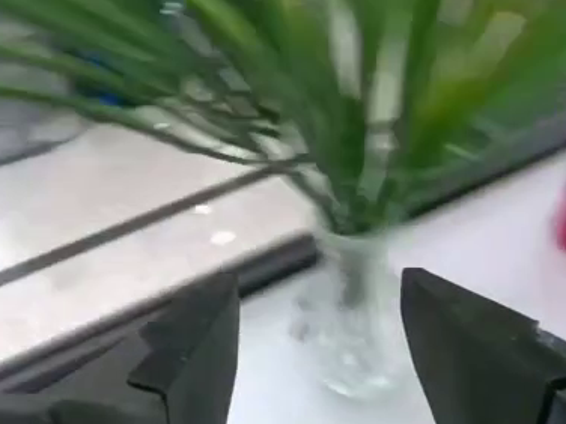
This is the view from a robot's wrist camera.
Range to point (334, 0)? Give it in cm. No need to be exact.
About 14 centimeters.

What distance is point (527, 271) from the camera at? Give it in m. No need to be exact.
Point (527, 271) sits about 0.31 meters away.

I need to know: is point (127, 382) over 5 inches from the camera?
Nope.

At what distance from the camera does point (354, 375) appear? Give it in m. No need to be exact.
Maybe 0.25 meters.

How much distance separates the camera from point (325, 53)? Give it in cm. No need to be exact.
Somewhere near 15 centimeters.

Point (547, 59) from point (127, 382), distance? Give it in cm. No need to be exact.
14 centimeters

